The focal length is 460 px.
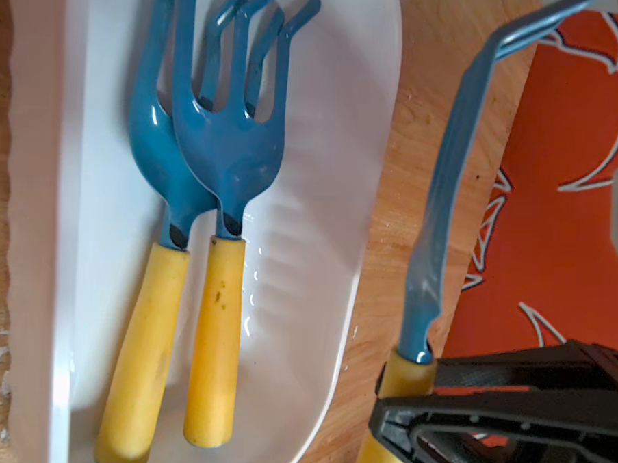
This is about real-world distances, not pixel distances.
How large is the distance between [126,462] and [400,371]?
0.13 m

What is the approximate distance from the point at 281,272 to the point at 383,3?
138 mm

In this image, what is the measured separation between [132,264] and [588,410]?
7.34 inches

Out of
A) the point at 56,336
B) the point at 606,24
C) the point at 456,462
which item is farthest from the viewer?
the point at 606,24

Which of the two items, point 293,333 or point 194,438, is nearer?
point 194,438

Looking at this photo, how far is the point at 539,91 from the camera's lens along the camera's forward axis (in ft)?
2.34

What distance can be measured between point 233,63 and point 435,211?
0.11 meters

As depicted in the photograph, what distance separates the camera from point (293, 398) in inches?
10.37

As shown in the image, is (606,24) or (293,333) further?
(606,24)

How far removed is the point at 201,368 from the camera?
0.23m

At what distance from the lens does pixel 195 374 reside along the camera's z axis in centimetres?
22.8

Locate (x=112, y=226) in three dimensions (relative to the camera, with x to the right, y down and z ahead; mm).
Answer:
(-87, -2, 197)

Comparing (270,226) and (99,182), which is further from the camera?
(270,226)

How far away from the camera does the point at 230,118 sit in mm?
214

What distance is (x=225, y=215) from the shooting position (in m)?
0.22

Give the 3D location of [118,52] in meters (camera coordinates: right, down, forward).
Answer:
(-0.076, -0.066, 0.182)

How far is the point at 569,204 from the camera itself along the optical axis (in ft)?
2.24

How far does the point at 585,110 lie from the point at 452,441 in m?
0.65

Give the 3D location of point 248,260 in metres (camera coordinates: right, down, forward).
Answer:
(-0.037, 0.017, 0.273)

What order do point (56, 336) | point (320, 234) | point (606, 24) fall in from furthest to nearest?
point (606, 24)
point (320, 234)
point (56, 336)

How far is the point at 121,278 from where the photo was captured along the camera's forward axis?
20.7 centimetres

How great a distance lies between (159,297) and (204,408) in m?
0.06

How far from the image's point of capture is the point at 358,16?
8.64 inches
